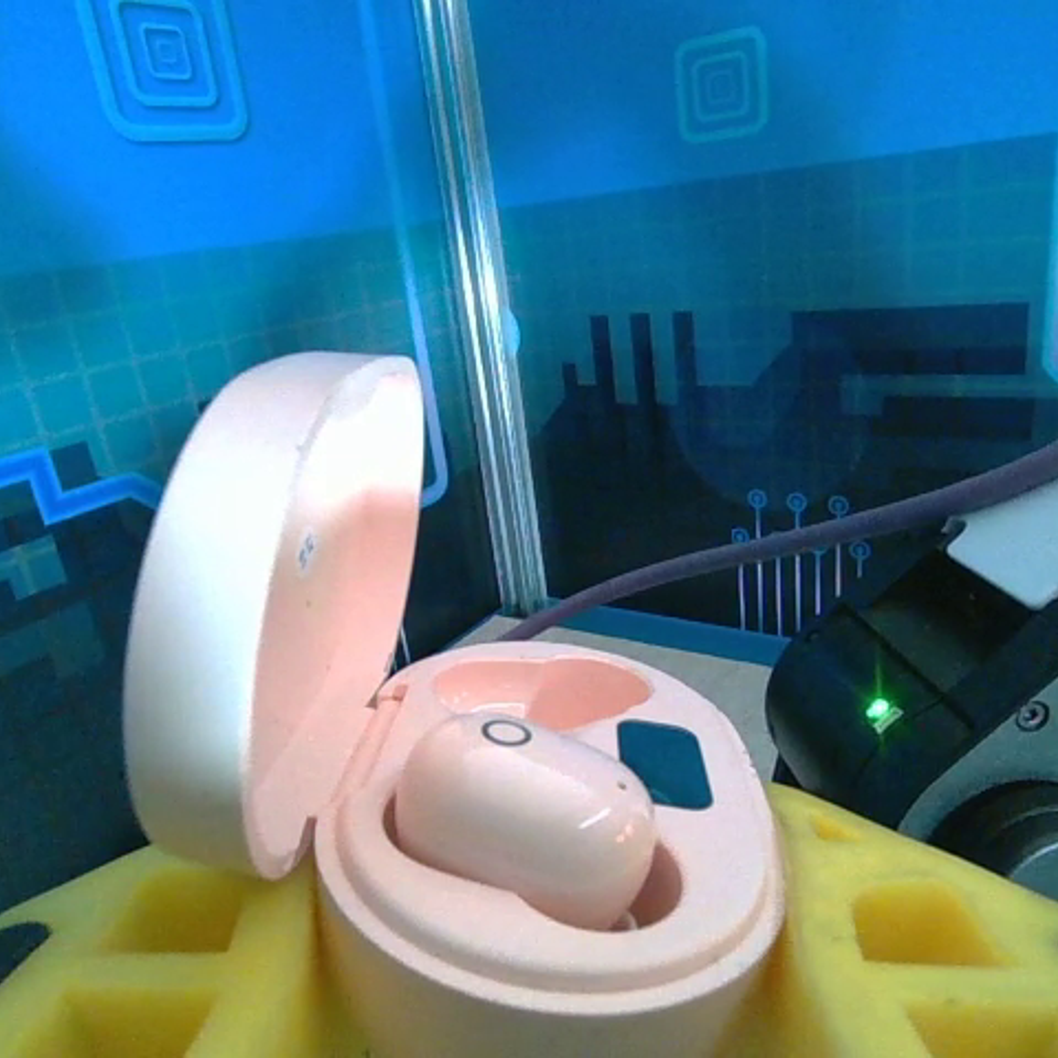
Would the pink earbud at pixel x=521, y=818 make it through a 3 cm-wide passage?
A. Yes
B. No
A.
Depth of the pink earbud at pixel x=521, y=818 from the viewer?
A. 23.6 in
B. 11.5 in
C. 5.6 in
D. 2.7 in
D.
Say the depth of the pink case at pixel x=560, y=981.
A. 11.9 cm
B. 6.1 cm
B.
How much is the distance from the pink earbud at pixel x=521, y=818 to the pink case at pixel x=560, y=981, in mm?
12 mm
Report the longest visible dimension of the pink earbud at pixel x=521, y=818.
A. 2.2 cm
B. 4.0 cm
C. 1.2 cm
A.
